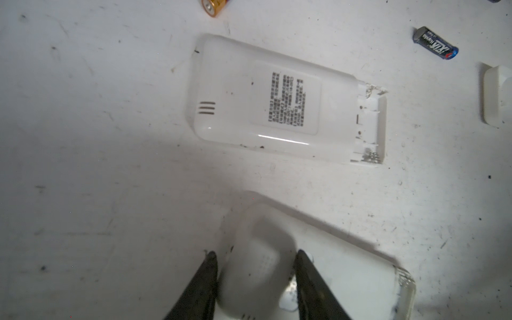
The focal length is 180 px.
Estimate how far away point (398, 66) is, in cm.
14.6
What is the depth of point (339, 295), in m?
0.101
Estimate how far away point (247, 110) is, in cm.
9.2
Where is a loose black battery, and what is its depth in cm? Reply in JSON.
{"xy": [435, 43], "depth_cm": 15.0}
